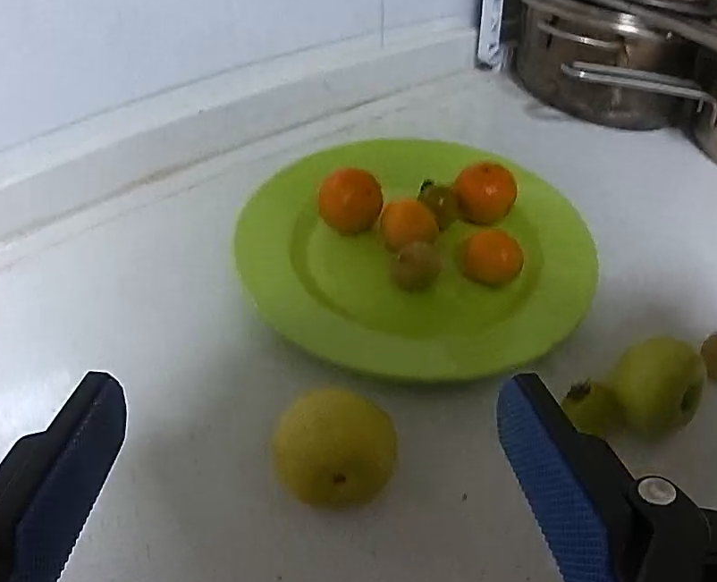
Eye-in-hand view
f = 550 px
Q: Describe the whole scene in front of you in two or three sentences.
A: A green plate holding small orange fruits and a couple of smaller greenish-brown items sits on a white countertop against a pale wall. A round yellow fruit lies between my gripper's two blue-padded fingers, with more green and yellowish fruit to the right. Shiny metal pots stand in the upper right corner.
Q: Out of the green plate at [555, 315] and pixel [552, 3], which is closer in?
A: green plate at [555, 315]
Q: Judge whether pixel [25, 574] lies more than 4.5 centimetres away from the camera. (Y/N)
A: Y.
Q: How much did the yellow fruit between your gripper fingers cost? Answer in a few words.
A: I can't tell from the photo.
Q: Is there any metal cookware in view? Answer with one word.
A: Yes
